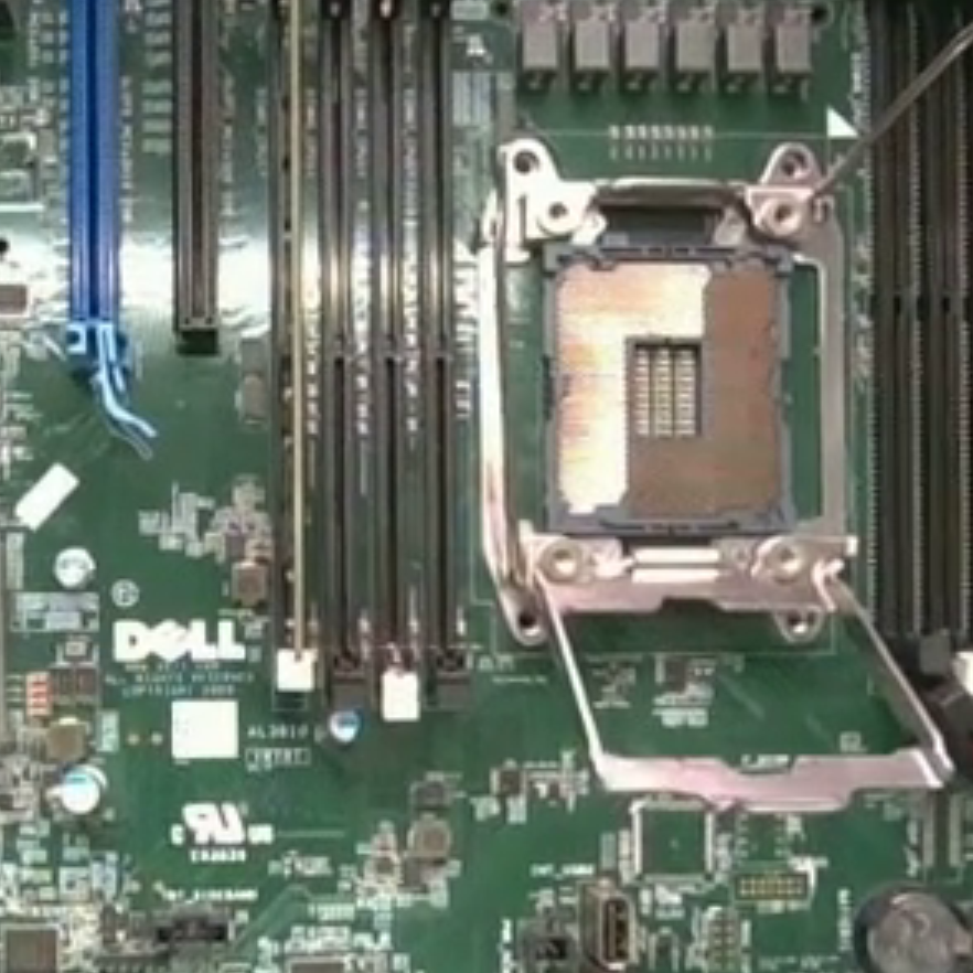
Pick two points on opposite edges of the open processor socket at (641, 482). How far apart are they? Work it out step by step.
Real size: about 7.8 cm
Edges: (483, 514), (850, 440)
Size in the image = sqrt((850 - 483)^2 + (514 - 440)^2) = 374 px
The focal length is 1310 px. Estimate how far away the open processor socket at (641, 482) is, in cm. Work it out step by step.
Distance = focal length * real size / size in the image = 1310 * 7.8 / 374 = 27.3 cm
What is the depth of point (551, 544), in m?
0.261
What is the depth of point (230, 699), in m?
0.265
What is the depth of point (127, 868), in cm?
26.4
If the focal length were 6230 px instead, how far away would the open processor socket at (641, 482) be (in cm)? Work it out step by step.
Distance = focal length * real size / size in the image = 6230 * 7.8 / 374 = 129.9 cm
